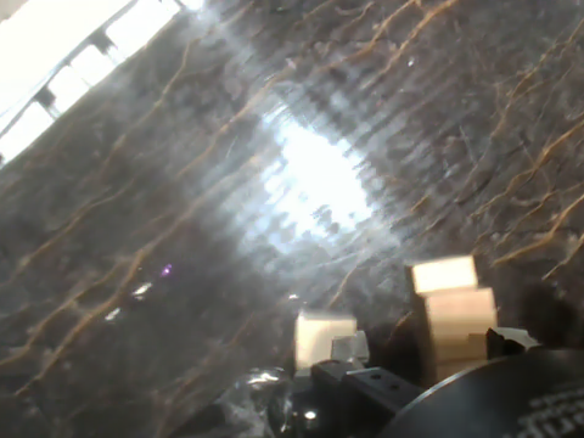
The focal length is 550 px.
Say the depth of the surface at x=477, y=246. Measure in centimetres. Answer in a sentence.
=> Relative to the camera, the surface at x=477, y=246 sits at a depth of 30.2 centimeters.
How far from the camera would you say the surface at x=59, y=93 is (centimetres)? Answer in a sentence.
=> Looking through the camera, the surface at x=59, y=93 is about 32.1 centimeters away.
So how far away from us is the surface at x=318, y=63 in this picture (centimetres)? Answer in a sentence.
=> The camera sees the surface at x=318, y=63 at a depth of 31.3 centimeters.
What's the distance to the surface at x=170, y=178 from the camera position (centimetres)? Answer in a sentence.
=> In camera coordinates, the surface at x=170, y=178 has a depth of 31.4 centimeters.
